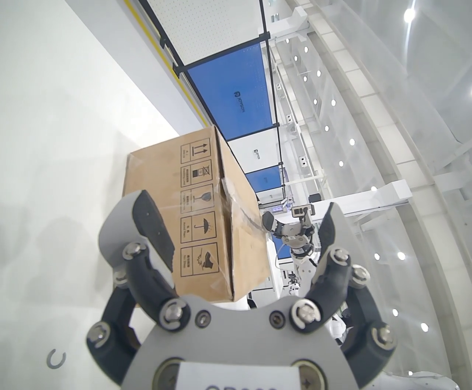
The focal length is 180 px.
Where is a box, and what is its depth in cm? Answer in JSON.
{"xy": [204, 197], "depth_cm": 22.3}
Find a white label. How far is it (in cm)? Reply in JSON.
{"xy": [194, 375], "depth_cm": 4.4}
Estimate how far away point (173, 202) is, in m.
0.23
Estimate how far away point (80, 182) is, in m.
0.21
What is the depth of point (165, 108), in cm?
171.0
